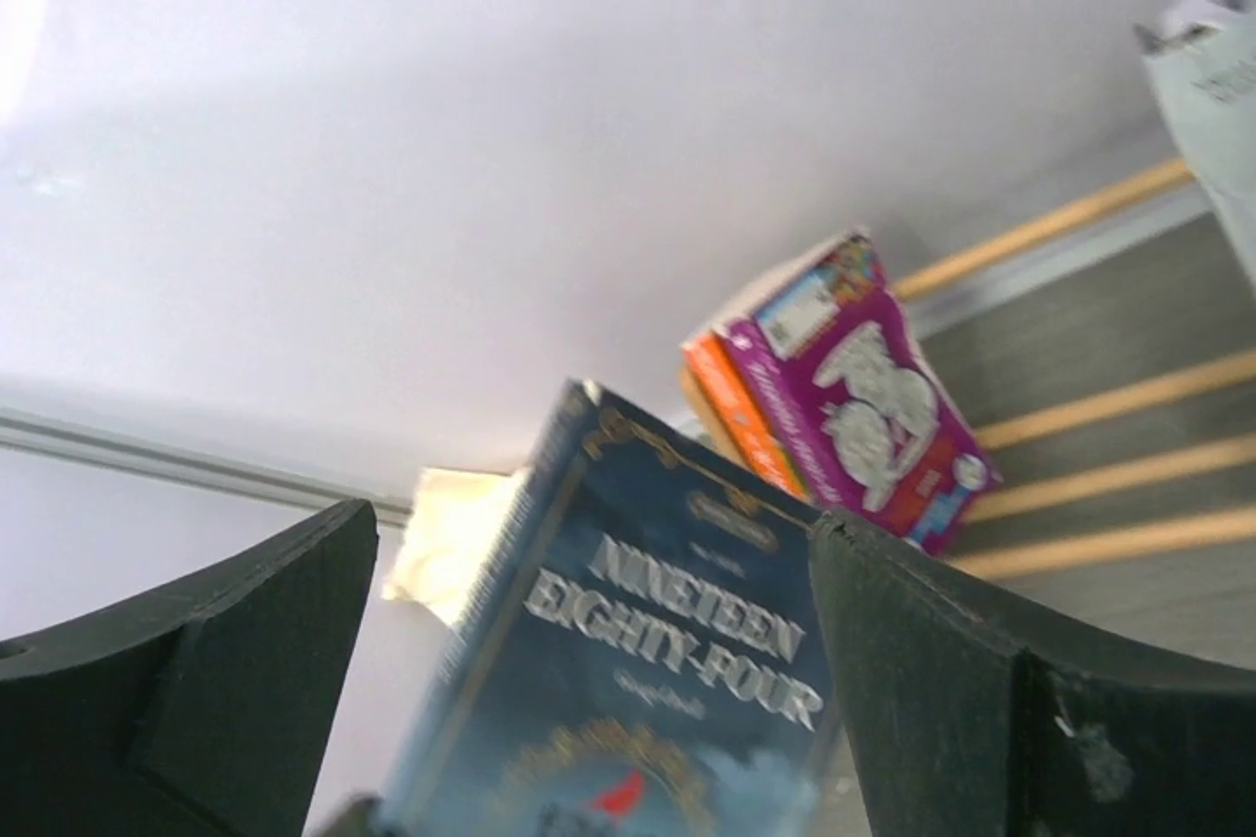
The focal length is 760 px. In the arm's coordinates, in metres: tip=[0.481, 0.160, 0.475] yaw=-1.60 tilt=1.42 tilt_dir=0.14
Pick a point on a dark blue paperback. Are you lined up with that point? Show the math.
Dark blue paperback: pixel (630, 715)
Going straight down, the gripper lands at: (1186, 701)
Offset right in the picture ≈ -0.086 m
Offset up in the picture ≈ -0.023 m
Picture right, in the arm's axes = (cos(yaw), sin(yaw)) = (cos(-1.60), sin(-1.60)) = (-0.029, -1.000)
Picture up, in the arm's axes = (-sin(yaw), cos(yaw)) = (1.000, -0.029)
Move = offset right * picture right + offset up * picture up = -0.086 * (-0.029, -1.000) + (-0.023) * (1.000, -0.029) = (-0.021, 0.087) m
Target = tip + move = (0.481, 0.160) + (-0.021, 0.087) = (0.460, 0.247) m
Length of the move = sqrt((-0.021)^2 + 0.087^2) = 0.089 m
Lined up (within 0.02 m)? 0.089 >= 0.02, so no
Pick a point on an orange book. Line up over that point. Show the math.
Orange book: pixel (707, 358)
Going straight down, the gripper lands at: (1186, 701)
Offset right in the picture ≈ -0.127 m
Offset up in the picture ≈ 0.183 m
Picture right, in the arm's axes = (cos(yaw), sin(yaw)) = (cos(-1.60), sin(-1.60)) = (-0.029, -1.000)
Picture up, in the arm's axes = (-sin(yaw), cos(yaw)) = (1.000, -0.029)
Move = offset right * picture right + offset up * picture up = -0.127 * (-0.029, -1.000) + 0.183 * (1.000, -0.029) = (0.187, 0.122) m
Target = tip + move = (0.481, 0.160) + (0.187, 0.122) = (0.668, 0.282) m
Length of the move = sqrt(0.187^2 + 0.122^2) = 0.223 m
Already lined up (within 0.02 m)? 0.223 >= 0.02, so no
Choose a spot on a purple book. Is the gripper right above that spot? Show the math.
Purple book: pixel (871, 428)
Going straight down, the gripper lands at: (1186, 701)
Offset right in the picture ≈ -0.083 m
Offset up in the picture ≈ 0.154 m
Picture right, in the arm's axes = (cos(yaw), sin(yaw)) = (cos(-1.60), sin(-1.60)) = (-0.029, -1.000)
Picture up, in the arm's axes = (-sin(yaw), cos(yaw)) = (1.000, -0.029)
Move = offset right * picture right + offset up * picture up = -0.083 * (-0.029, -1.000) + 0.154 * (1.000, -0.029) = (0.156, 0.079) m
Target = tip + move = (0.481, 0.160) + (0.156, 0.079) = (0.637, 0.239) m
Length of the move = sqrt(0.156^2 + 0.079^2) = 0.175 m
Lined up (within 0.02 m)? 0.175 >= 0.02, so no
